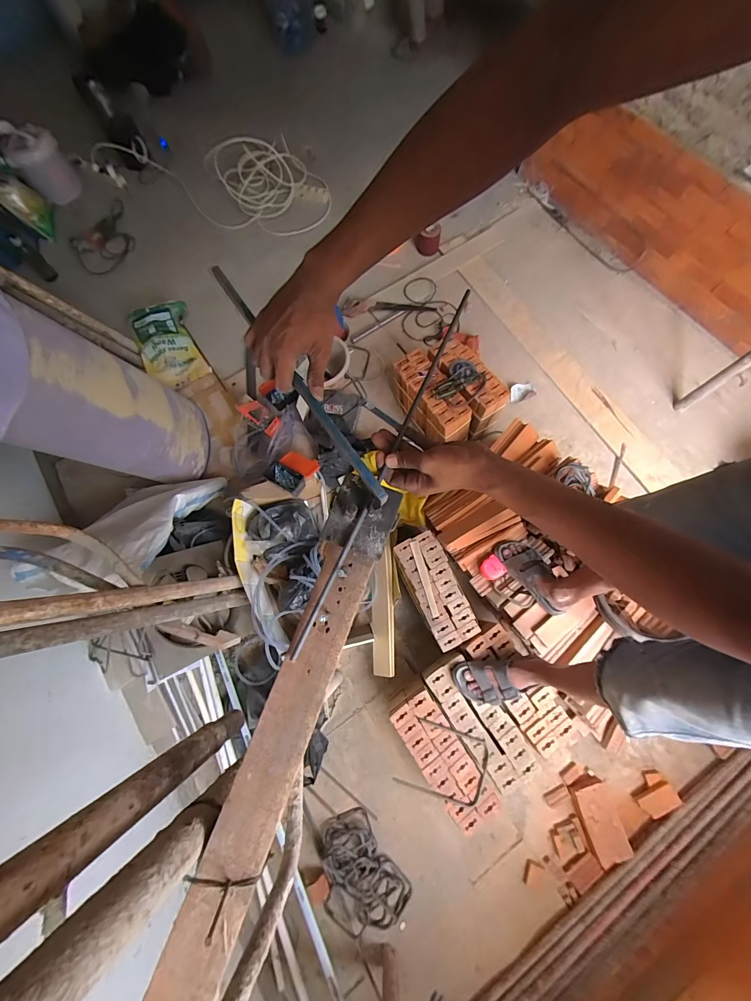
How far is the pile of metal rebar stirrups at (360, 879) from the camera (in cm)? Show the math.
Edge pixels: (323, 823), (390, 929)
Physical span ≈ 37.6 cm
Span in pixels = sqrt((390 - 323)^2 + (929 - 823)^2) = 125 px
Focal length ≈ 360 px
Depth = focal length * physical span / span in pixels = 360 * 37.6 / 125 = 108.3 cm
